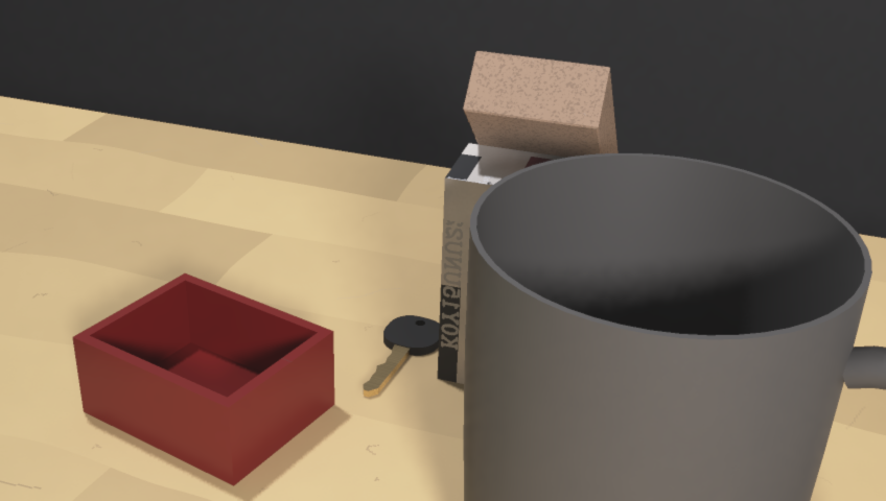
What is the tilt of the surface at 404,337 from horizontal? Approximately 0°
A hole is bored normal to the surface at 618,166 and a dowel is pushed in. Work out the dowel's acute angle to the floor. Approximately 0°
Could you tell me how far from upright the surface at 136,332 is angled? Approximately 0°
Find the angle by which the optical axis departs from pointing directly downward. Approximately 62°
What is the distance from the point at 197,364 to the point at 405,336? Approximately 7.8 centimeters
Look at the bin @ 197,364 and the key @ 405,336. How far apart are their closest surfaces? Approximately 1.1 centimeters
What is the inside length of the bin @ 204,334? Approximately 6.0 centimeters
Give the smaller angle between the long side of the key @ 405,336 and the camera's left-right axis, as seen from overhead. Approximately 68°
